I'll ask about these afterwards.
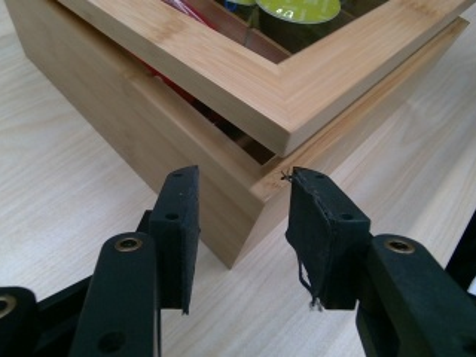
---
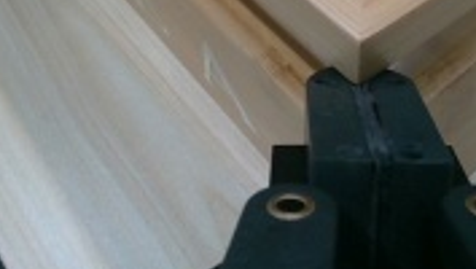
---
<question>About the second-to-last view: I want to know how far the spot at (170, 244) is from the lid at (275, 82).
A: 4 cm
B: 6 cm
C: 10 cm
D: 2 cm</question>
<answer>B: 6 cm</answer>
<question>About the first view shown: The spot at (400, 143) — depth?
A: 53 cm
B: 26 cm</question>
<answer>B: 26 cm</answer>
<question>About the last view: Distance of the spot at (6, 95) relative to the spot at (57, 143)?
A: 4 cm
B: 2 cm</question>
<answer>A: 4 cm</answer>
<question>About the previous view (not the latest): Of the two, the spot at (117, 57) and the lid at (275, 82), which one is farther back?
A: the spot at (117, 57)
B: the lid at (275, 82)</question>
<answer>A: the spot at (117, 57)</answer>
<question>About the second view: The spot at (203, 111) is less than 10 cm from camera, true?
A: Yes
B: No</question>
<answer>B: No</answer>
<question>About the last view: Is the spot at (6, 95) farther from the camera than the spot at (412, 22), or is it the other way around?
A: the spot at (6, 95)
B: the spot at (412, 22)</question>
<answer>A: the spot at (6, 95)</answer>
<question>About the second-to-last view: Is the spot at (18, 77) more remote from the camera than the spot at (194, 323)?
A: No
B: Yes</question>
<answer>B: Yes</answer>
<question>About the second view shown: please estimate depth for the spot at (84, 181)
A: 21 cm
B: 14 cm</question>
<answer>A: 21 cm</answer>
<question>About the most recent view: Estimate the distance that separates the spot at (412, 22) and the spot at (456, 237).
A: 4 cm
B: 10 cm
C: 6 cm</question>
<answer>A: 4 cm</answer>
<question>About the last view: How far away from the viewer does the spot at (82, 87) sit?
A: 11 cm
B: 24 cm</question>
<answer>B: 24 cm</answer>
